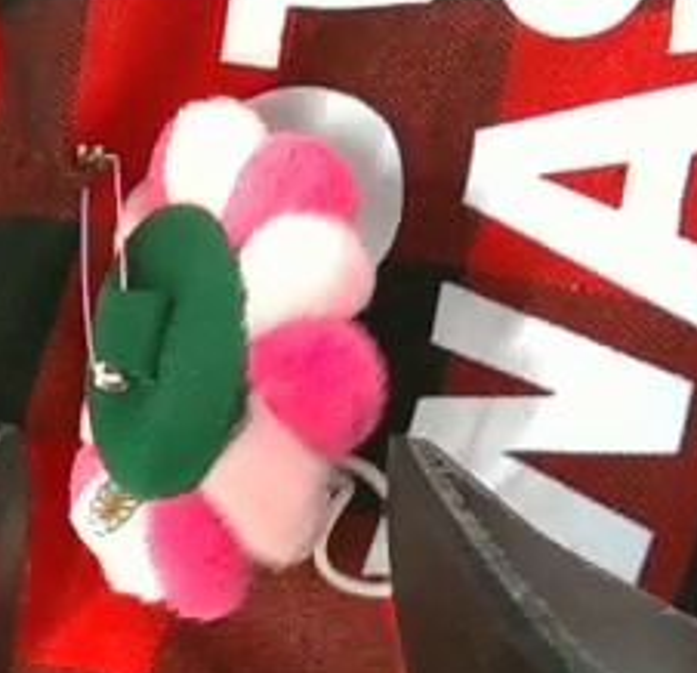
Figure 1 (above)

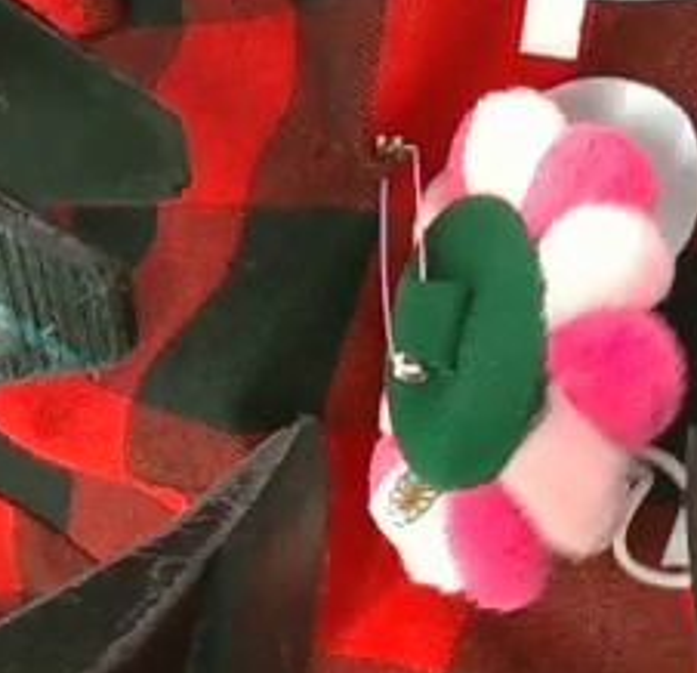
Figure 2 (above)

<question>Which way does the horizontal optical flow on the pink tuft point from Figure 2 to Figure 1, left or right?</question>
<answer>left</answer>
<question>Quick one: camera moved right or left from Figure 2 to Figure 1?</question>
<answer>right</answer>
